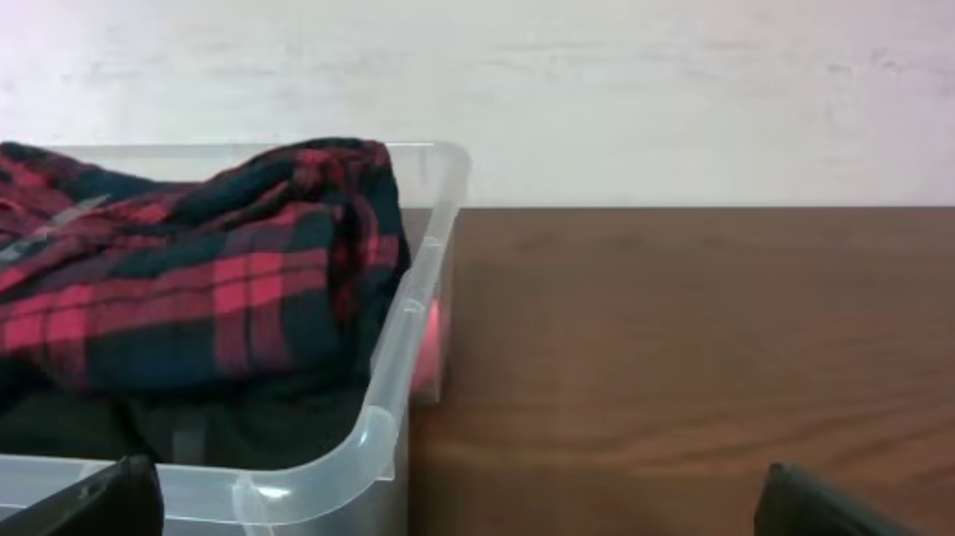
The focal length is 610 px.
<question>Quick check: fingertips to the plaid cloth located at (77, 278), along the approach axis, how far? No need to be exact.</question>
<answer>16 centimeters</answer>
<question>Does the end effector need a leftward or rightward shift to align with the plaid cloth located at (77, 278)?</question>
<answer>left</answer>
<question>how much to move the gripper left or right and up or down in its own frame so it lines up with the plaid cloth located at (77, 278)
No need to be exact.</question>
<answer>16 centimeters to the left, 3 centimeters down</answer>
